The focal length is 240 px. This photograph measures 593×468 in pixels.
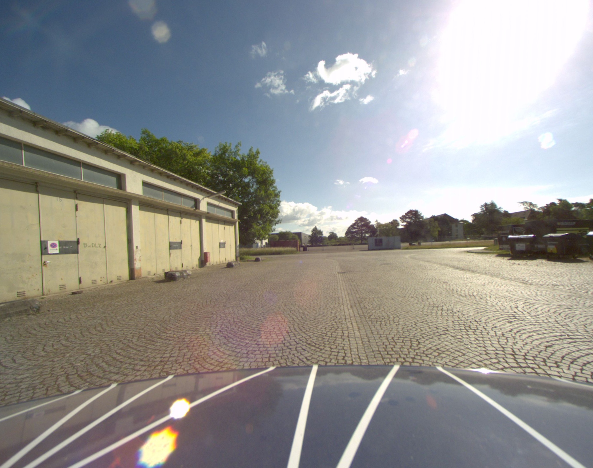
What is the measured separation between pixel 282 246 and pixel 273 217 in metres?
22.6

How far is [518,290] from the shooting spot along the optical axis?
265 inches

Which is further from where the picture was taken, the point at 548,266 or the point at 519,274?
the point at 548,266

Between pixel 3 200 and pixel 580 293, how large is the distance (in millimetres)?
16469

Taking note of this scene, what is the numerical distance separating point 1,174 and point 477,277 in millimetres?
16652

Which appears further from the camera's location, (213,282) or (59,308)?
(213,282)

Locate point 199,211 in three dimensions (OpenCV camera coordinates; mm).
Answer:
(-6601, -1540, 17388)

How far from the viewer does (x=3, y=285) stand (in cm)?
742

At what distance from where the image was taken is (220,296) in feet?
26.7

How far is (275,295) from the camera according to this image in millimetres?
7917

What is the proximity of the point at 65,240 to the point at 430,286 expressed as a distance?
1278cm

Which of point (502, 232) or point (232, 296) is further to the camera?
point (502, 232)

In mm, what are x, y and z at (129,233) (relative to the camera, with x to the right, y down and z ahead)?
(-7525, 24, 11675)

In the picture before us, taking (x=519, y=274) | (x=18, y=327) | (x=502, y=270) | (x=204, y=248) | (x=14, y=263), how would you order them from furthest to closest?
(x=204, y=248) > (x=502, y=270) > (x=519, y=274) > (x=14, y=263) > (x=18, y=327)

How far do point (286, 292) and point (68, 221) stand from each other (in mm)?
8075

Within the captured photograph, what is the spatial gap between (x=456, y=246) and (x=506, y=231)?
25.3 m

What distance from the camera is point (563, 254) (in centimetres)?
1206

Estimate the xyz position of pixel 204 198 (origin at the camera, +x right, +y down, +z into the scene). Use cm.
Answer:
(-648, -250, 1800)

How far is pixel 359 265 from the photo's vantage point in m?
16.2

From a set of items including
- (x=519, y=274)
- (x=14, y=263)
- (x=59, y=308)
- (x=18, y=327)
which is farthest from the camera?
(x=519, y=274)

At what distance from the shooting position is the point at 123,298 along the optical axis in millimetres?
8348

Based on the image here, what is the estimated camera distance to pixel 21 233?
7.95m

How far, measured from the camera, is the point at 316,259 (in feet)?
80.0
